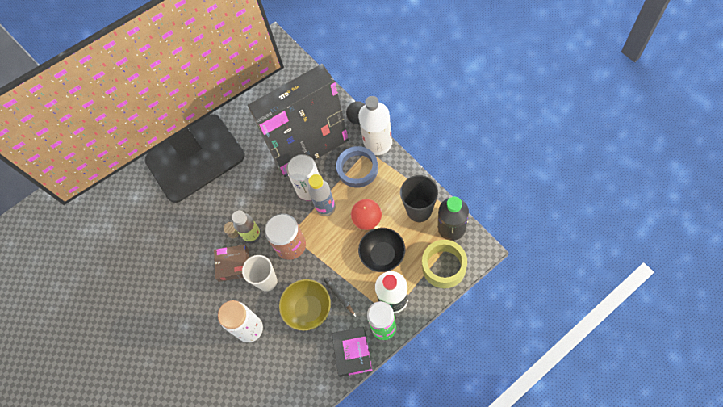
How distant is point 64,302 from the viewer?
4.716ft

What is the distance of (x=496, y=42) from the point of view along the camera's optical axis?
2.68 meters

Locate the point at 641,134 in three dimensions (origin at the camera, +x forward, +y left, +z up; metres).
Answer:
(2.440, -1.109, 0.274)

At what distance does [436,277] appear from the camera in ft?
4.36

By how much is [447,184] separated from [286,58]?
3.280ft

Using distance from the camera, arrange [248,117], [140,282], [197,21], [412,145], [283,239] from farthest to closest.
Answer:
[412,145], [248,117], [140,282], [283,239], [197,21]

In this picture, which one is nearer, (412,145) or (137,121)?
(137,121)

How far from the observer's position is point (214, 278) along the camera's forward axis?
1427 mm

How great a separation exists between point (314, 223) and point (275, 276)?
0.16m

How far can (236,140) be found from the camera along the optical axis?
1567mm

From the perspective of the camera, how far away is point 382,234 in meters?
1.41

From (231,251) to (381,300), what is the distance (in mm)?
381

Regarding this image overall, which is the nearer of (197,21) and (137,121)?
(197,21)

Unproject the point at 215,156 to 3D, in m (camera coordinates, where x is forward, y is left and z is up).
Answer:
(1.544, 0.368, 0.118)

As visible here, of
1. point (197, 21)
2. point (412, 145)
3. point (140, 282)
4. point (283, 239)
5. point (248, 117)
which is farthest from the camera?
point (412, 145)

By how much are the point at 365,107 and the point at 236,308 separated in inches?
20.42

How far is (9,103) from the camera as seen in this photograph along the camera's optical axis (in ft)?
3.61

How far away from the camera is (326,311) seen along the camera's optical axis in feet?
4.43

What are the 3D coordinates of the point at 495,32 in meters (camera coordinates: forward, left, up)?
(2.697, -0.585, 0.748)

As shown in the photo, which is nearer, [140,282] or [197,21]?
[197,21]

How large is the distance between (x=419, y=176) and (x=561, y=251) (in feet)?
3.71

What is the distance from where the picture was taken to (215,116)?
1590 millimetres

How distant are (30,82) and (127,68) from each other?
0.18m
